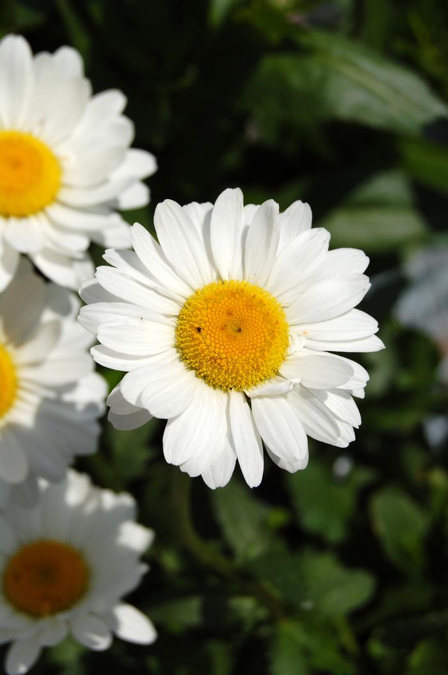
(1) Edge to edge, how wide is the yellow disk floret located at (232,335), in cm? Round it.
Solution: 2 centimeters.
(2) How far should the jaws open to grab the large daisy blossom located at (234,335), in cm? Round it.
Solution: 6 centimeters.
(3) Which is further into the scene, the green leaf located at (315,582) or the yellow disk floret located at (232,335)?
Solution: The green leaf.
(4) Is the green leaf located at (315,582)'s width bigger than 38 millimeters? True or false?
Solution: False.
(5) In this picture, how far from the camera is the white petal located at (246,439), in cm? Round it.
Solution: 20 centimeters.
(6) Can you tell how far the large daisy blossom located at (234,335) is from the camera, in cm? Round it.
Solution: 21 centimeters.
